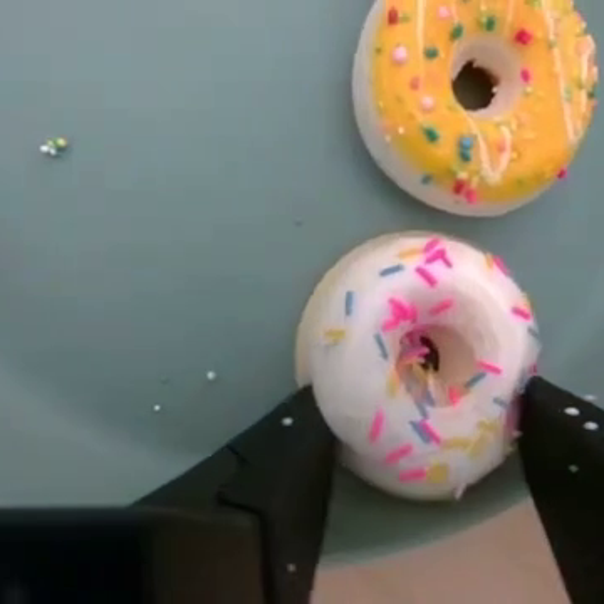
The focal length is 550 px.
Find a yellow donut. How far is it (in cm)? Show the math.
Pixel: (475, 158)
Edges: (354, 108), (593, 108)
Size in the image = 593 - 354 = 239 px
Physical size ≈ 4.7 cm
Distance from the camera = focal length * physical size / size in the image = 550 * 4.7 / 239 = 10.8 cm
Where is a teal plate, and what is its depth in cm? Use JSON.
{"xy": [88, 275], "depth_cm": 9.6}
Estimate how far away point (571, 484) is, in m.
0.082
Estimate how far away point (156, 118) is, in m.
0.097
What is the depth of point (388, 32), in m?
0.098
